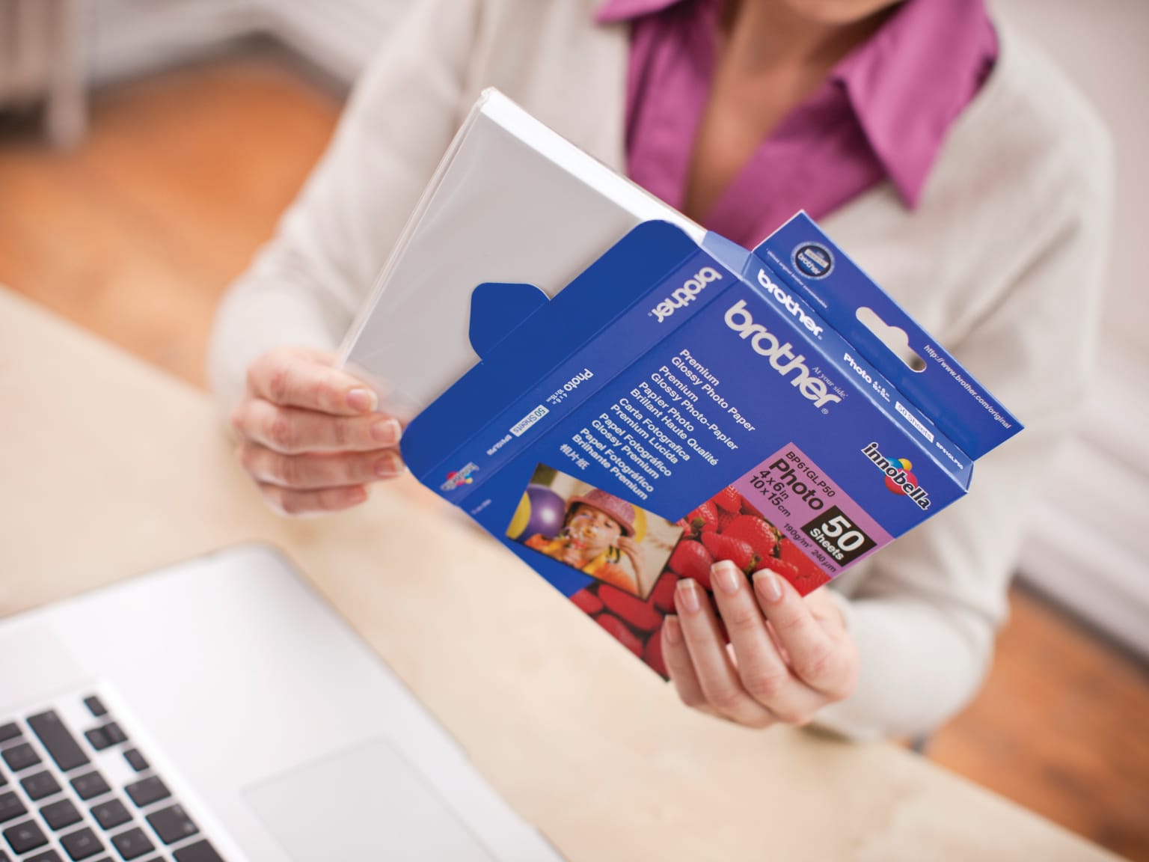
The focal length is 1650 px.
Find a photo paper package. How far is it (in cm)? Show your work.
Position in the image: (701, 420)
Opposite edges: (402, 448), (990, 398)
Size in the image = √((990 - 402)² + (448 - 398)²) = 590 px
Actual size ≈ 20.1 cm
Depth = focal length × actual size / size in the image = 1650 × 20.1 / 590 = 56.2 cm
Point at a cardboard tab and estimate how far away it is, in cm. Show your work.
Position in the image: (876, 304)
Opposite edges: (777, 231), (1000, 443)
Size in the image = √((1000 - 777)² + (443 - 231)²) = 308 px
Actual size ≈ 10.2 cm
Depth = focal length × actual size / size in the image = 1650 × 10.2 / 308 = 54.6 cm
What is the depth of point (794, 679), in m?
0.643
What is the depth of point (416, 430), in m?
0.598
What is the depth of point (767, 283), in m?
0.538
